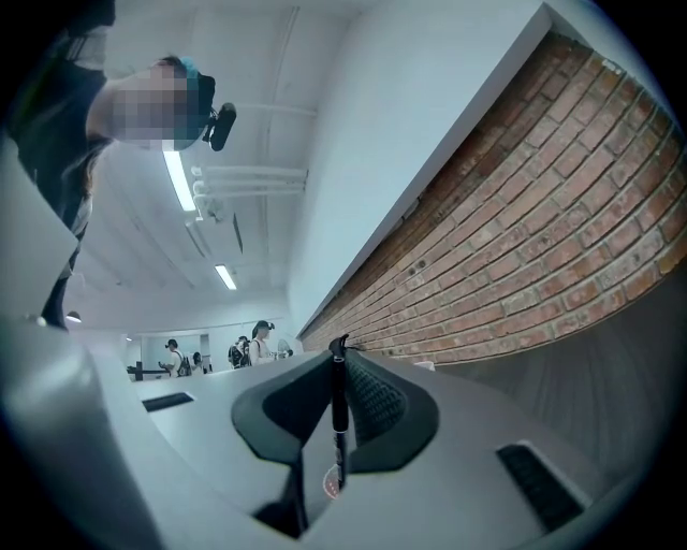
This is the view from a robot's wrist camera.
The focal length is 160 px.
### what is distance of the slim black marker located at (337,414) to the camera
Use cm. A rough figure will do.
9

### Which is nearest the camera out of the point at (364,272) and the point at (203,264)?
point at (364,272)

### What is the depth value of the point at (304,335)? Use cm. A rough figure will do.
369

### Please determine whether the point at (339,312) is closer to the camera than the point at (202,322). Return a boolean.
True

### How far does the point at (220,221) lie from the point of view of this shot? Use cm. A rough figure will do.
190

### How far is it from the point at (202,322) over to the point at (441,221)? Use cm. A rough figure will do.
562

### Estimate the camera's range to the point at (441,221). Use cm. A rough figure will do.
58

